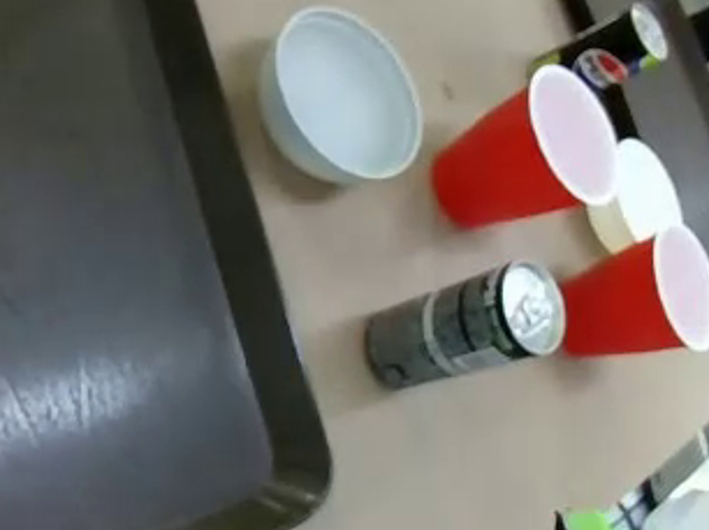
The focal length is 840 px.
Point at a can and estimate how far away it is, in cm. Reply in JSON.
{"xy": [492, 320], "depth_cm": 46.6}
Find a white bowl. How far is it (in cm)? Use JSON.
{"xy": [339, 100], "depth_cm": 56.4}
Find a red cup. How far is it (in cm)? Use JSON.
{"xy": [538, 153], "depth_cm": 55.1}
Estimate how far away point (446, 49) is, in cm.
73.4
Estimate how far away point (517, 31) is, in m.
0.836
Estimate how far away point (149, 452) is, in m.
0.428
